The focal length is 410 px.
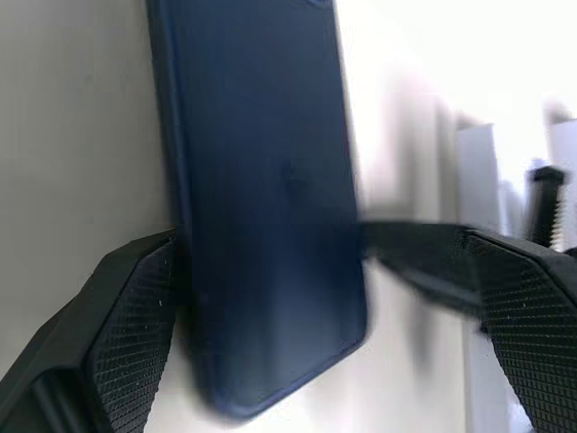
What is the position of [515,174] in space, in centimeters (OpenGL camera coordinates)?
(12.7, 2.3, -22.4)

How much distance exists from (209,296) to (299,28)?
8.1 centimetres

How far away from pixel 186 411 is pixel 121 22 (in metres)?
0.088

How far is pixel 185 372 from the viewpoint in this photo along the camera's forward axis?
9.1 centimetres

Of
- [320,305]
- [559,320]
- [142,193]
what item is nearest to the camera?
[559,320]

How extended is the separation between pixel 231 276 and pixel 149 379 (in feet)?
0.089

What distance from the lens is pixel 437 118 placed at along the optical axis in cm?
19.1

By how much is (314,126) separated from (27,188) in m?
0.075

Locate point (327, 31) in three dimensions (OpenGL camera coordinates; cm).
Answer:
(1.2, 5.9, -12.6)

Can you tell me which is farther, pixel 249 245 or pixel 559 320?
pixel 249 245

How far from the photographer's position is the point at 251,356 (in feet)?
0.317

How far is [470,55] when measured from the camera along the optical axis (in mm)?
220

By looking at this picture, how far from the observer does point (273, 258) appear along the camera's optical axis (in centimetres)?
10.3

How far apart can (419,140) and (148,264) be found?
0.459 feet

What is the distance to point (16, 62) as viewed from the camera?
74mm

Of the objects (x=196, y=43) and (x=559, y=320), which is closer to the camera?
(x=559, y=320)

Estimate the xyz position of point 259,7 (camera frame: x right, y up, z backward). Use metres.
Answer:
(-0.008, 0.056, -0.106)

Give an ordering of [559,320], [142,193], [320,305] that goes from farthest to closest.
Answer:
[320,305] > [142,193] > [559,320]

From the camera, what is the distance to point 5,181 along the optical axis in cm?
7.2

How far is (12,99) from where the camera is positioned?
0.241 feet

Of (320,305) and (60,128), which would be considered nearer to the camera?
(60,128)

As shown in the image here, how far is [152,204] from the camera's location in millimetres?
89
